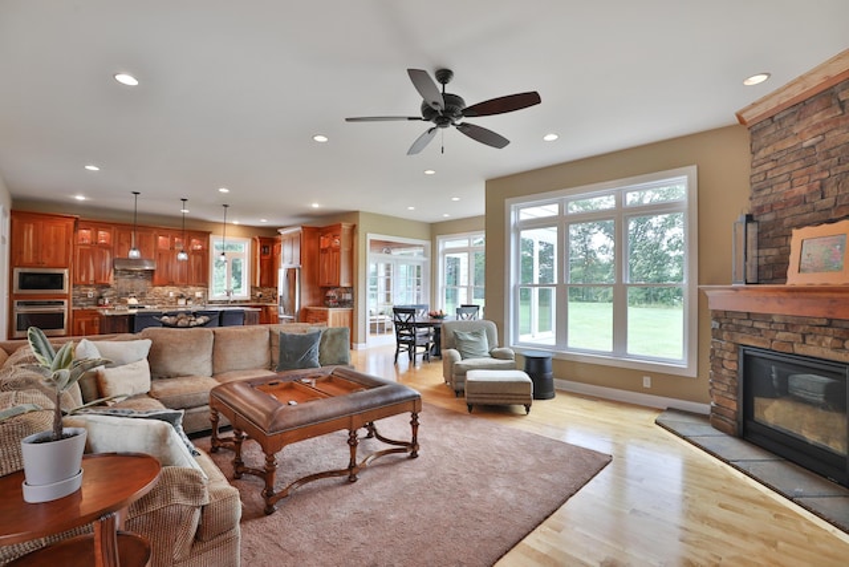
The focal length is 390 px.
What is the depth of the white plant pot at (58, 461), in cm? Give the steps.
Edge pixels: (47, 431), (47, 502)
Physical span ≈ 21.1 cm
Span in pixels = 502 − 431 = 71 px
Distance from the camera = focal length × physical span ÷ span in pixels = 390 × 21.1 ÷ 71 = 115.9 cm
